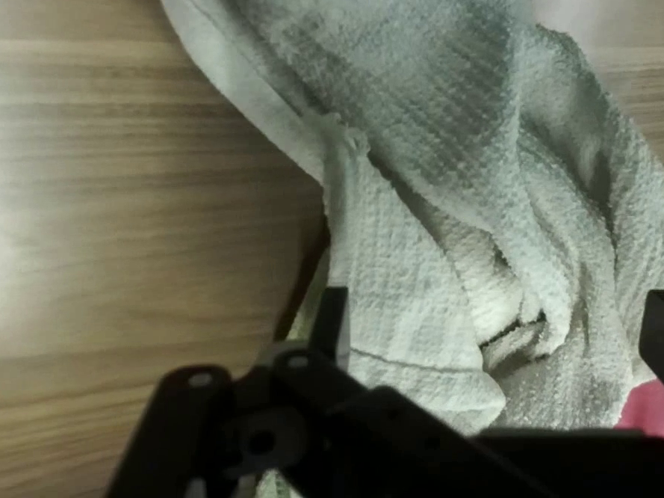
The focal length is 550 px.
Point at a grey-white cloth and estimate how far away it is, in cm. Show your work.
Location: (429, 110)
Endpoints: (328, 223), (601, 86)
Span in pixels = √((601 − 328)² + (223 − 86)²) = 305 px
Physical span ≈ 11.3 cm
Distance = focal length × physical span / span in pixels = 550 × 11.3 / 305 = 20.4 cm
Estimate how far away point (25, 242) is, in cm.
19.0
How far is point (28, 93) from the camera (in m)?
0.171
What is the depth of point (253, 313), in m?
0.244
